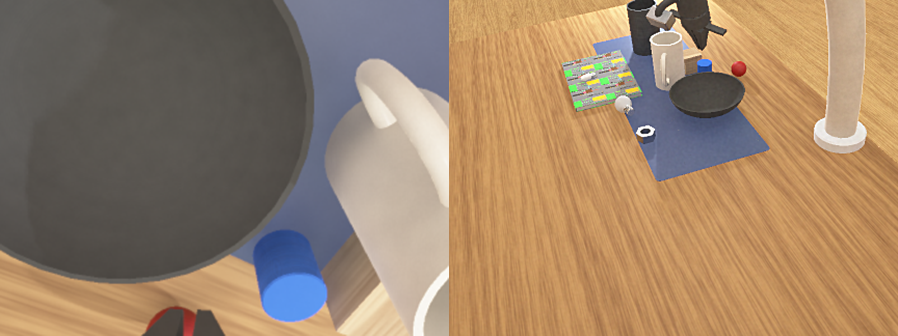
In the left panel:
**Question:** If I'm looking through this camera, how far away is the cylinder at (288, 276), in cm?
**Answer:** 21.9 cm

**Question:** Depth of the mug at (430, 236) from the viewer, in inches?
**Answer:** 5.5 in

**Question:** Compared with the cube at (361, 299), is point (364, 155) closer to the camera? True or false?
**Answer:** True

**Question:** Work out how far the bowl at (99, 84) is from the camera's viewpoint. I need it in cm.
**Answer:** 20.4 cm

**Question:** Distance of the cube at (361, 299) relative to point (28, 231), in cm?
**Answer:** 15.9 cm

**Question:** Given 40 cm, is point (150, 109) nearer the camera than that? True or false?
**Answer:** True

